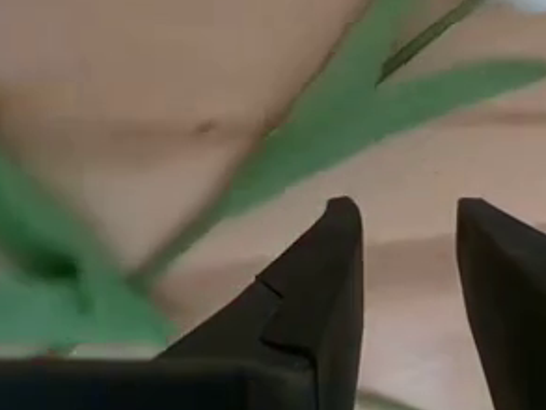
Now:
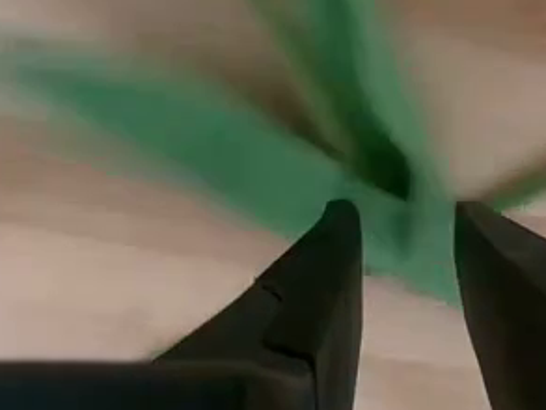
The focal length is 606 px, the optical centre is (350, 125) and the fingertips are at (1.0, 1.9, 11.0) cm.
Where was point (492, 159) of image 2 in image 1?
[143, 237]
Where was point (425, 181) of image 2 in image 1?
[92, 265]
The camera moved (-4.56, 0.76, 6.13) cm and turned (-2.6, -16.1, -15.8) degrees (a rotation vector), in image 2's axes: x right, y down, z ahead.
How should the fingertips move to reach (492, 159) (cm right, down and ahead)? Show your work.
Match in image 1: (143, 237)
Lens distortion: small
Without the rotation = (143, 237) rotated by (2.6, 16.1, 15.8) degrees = (302, 169)
Disparity in x = 302 - 492 = -190 px
Pixels from centre = 302 - 350 = -48 px
Depth = (focal length * move right - pixels from centre * move ahead) / disparity = (606 * (-4.56) - (-48) * 6.13) / (-190) = (-2763.36 - (-294.24)) / (-190) = -2469.12 / (-190) = 13.0 cm
Right of the camera = (x - centre x) * depth / focal length = (492 - 350) * 13.0 / 606 = 3.0 cm
Down from the camera = (y - centre y) * depth / focal length = (159 - 125) * 13.0 / 606 = 0.7 cm
Offset = (right, down, depth) - fingertips = (3.0, 0.7, 13.0) - (1.0, 1.9, 11.0) = (2.0, -1.2, 2.0) cm
If I closed now, would that point be between the fingertips? no
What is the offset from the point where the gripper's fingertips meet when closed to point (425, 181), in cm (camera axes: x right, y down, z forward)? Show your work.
Match in image 1: (92, 265)
Lens distortion: small
Without the rotation = (92, 265) rotated by (2.6, 16.1, 15.8) degrees = (254, 180)
Disparity in x = 254 - 425 = -171 px
Pixels from centre = 254 - 350 = -96 px
Depth = (focal length * move right - pixels from centre * move ahead) / disparity = (606 * (-4.56) - (-96) * 6.13) / (-171) = (-2763.36 - (-588.48)) / (-171) = -2174.88 / (-171) = 12.7 cm
Right of the camera = (x - centre x) * depth / focal length = (425 - 350) * 12.7 / 606 = 1.6 cm
Down from the camera = (y - centre y) * depth / focal length = (181 - 125) * 12.7 / 606 = 1.2 cm
Offset = (right, down, depth) - fingertips = (1.6, 1.2, 12.7) - (1.0, 1.9, 11.0) = (0.6, -0.7, 1.7) cm
If I closed now, would that point be between the fingertips? no
